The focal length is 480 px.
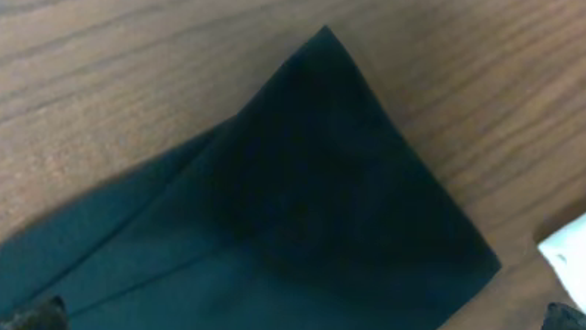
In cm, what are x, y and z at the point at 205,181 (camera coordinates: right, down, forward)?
(-3.5, 0.7, 19.1)

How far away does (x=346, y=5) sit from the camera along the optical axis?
201 millimetres

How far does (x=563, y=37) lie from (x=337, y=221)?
0.380 feet

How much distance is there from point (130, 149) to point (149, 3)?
0.219ft

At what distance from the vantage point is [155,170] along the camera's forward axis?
7.68 inches

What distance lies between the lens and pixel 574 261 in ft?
0.536

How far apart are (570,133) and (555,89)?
0.72 inches

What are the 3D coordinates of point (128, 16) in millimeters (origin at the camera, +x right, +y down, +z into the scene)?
(-72, -65, 212)

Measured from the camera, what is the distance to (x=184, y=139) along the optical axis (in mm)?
197

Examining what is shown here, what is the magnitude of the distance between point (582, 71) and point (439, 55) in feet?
0.180

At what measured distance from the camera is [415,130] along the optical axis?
0.186 metres

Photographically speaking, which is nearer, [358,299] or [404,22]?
[358,299]

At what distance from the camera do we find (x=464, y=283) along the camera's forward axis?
171mm

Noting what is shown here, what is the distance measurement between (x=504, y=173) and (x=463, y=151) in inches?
0.67

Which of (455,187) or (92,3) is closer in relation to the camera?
(455,187)

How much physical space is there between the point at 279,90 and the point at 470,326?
11.5cm

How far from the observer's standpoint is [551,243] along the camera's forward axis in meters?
0.167

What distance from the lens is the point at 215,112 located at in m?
0.198

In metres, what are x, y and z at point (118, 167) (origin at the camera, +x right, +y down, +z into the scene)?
(-0.071, 0.001, 0.197)

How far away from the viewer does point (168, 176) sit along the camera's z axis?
0.194 metres
